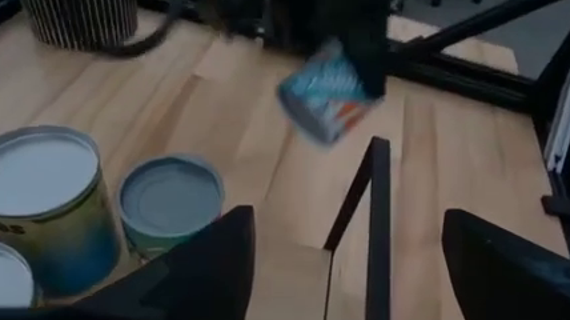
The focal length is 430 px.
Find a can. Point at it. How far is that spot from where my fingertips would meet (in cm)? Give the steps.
Where the fingertips would meet: pixel (358, 232), depth ≈ 11.0 cm
Can: pixel (32, 175), depth ≈ 24.5 cm
Ahead = object depth - fingertip depth = 24.5 - 11.0 = 13.5 cm
Right of the fingertips ≈ -17.4 cm
Down from the fingertips ≈ -0.9 cm
Total distance = sqrt(ahead^2 + right^2 + down^2) = sqrt(13.5^2 + (-17.4)^2 + (-0.9)^2) = 22.0 cm
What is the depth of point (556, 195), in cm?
52.8
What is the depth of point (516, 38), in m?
2.54
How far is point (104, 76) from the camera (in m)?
0.52
